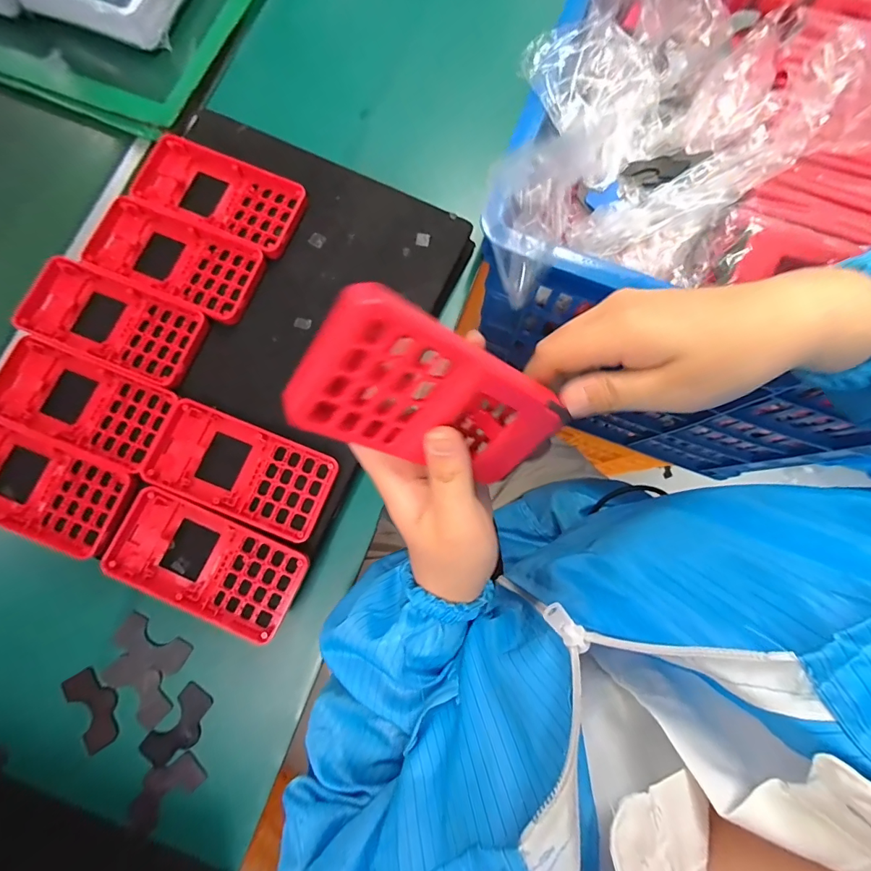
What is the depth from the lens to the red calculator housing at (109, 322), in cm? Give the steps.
Opposite edges: (31, 287), (194, 352)
Actual size parallel to the image plane: about 13.0 cm
Size in pixels = sqrt((194 - 31)^2 + (352 - 287)^2) = 175 px
Focal length: about 410 px
Depth = focal length * actual size / size in pixels = 410 * 13.0 / 175 = 30.5 cm
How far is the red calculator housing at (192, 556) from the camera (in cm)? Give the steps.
Opposite edges: (119, 524), (291, 604)
Actual size parallel to the image plane: about 12.8 cm
Size in pixels = sqrt((291 - 119)^2 + (604 - 524)^2) = 190 px
Depth = focal length * actual size / size in pixels = 410 * 12.8 / 190 = 27.6 cm
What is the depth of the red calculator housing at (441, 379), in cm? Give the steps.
Opposite edges: (315, 335), (527, 459)
Actual size parallel to the image plane: about 11.0 cm
Size in pixels = sqrt((527 - 315)^2 + (459 - 335)^2) = 246 px
Depth = focal length * actual size / size in pixels = 410 * 11.0 / 246 = 18.3 cm
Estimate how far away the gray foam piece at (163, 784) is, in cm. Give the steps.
Opposite edges: (128, 824), (196, 758)
Actual size parallel to the image plane: about 6.7 cm
Size in pixels = sqrt((196 - 128)^2 + (824 - 758)^2) = 95 px
Depth = focal length * actual size / size in pixels = 410 * 6.7 / 95 = 28.9 cm
